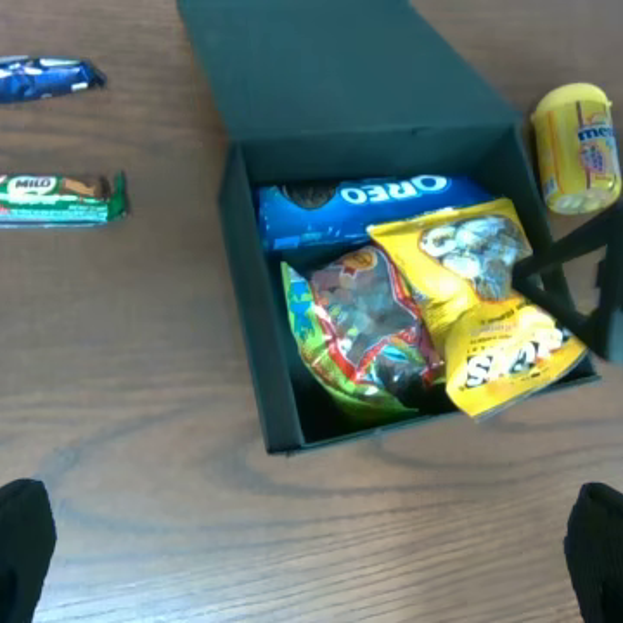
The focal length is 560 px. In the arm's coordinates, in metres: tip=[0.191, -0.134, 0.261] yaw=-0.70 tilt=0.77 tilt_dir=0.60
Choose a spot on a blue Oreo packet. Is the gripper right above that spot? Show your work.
Blue Oreo packet: pixel (314, 215)
Where the gripper would land: (191, 483)
Offset right in the image ≈ 0.064 m
Offset up in the image ≈ 0.168 m
Image right, in the arm's axes = (cos(yaw), sin(yaw)) = (cos(-0.70), sin(-0.70)) = (0.765, -0.644)
Image up, in the arm's axes = (-sin(yaw), cos(yaw)) = (0.644, 0.765)
Move = offset right × image right + offset up × image up = 0.064 × (0.765, -0.644) + 0.168 × (0.644, 0.765) = (0.157, 0.087) m
New position = tip + move = (0.191, -0.134) + (0.157, 0.087) = (0.348, -0.047) m
Distance to move = √(0.157² + 0.087²) = 0.179 m
Lined up (within 0.02 m)? 0.179 ≥ 0.02, so no
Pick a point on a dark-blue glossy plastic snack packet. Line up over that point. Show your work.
Dark-blue glossy plastic snack packet: pixel (11, 78)
Where the gripper would land: (191, 483)
Offset right in the image ≈ -0.133 m
Offset up in the image ≈ 0.249 m
Image right, in the arm's axes = (cos(yaw), sin(yaw)) = (cos(-0.70), sin(-0.70)) = (0.765, -0.644)
Image up, in the arm's axes = (-sin(yaw), cos(yaw)) = (0.644, 0.765)
Move = offset right × image right + offset up × image up = -0.133 × (0.765, -0.644) + 0.249 × (0.644, 0.765) = (0.059, 0.276) m
New position = tip + move = (0.191, -0.134) + (0.059, 0.276) = (0.250, 0.142) m
Distance to move = √(0.059² + 0.276²) = 0.282 m
Already lined up (within 0.02 m)? 0.282 ≥ 0.02, so no
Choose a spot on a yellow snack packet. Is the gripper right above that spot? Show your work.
Yellow snack packet: pixel (452, 248)
Where the gripper would land: (191, 483)
Offset right in the image ≈ 0.153 m
Offset up in the image ≈ 0.149 m
Image right, in the arm's axes = (cos(yaw), sin(yaw)) = (cos(-0.70), sin(-0.70)) = (0.765, -0.644)
Image up, in the arm's axes = (-sin(yaw), cos(yaw)) = (0.644, 0.765)
Move = offset right × image right + offset up × image up = 0.153 × (0.765, -0.644) + 0.149 × (0.644, 0.765) = (0.213, 0.015) m
New position = tip + move = (0.191, -0.134) + (0.213, 0.015) = (0.404, -0.119) m
Distance to move = √(0.213² + 0.015²) = 0.214 m
Lined up (within 0.02 m)? 0.214 ≥ 0.02, so no
